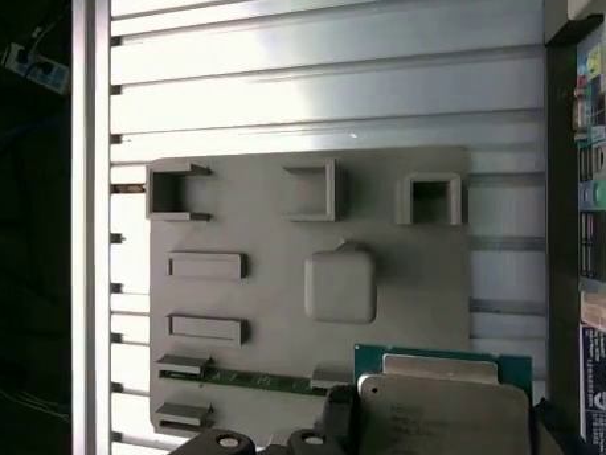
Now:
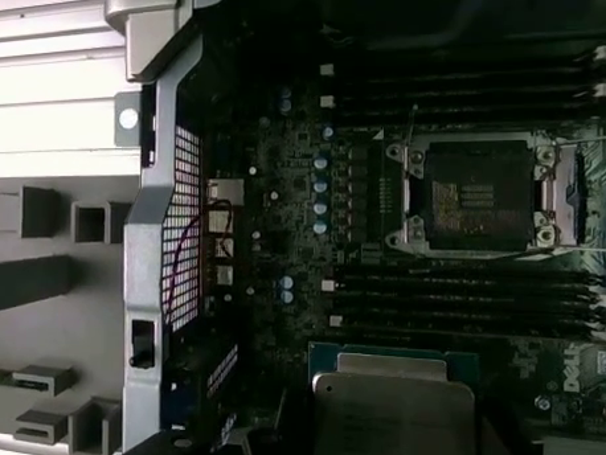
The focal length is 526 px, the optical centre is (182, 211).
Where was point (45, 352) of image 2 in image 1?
[331, 351]
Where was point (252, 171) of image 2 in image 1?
out of view
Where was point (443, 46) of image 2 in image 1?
out of view
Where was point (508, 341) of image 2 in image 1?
out of view
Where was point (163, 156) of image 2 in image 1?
out of view
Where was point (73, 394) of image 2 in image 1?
hidden
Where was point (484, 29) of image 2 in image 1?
out of view
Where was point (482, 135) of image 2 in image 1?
out of view
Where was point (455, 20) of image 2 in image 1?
out of view
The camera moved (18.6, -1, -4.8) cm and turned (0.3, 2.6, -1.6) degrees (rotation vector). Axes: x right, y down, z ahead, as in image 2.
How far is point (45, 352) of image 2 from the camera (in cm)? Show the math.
Same point in image 1: (331, 351)
Lens distortion: small
Without the rotation = (331, 351) rotated by (-0.3, -2.6, 1.6) degrees = (302, 356)
Parallax in x = 302 − 45 = 257 px
Pixels from centre = 302 − 182 = 120 px
Depth = (focal length × move right − pixels from centre × move ahead) / parallax = (526 × 18.6 − 120 × (-4.8)) / 257 = (9783.6 − (-576)) / 257 = 10359.6 / 257 = 40.3 cm
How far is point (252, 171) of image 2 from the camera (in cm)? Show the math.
Same point in image 1: out of view, so can't triangulate
Depth by eye ≈ 33.0 cm
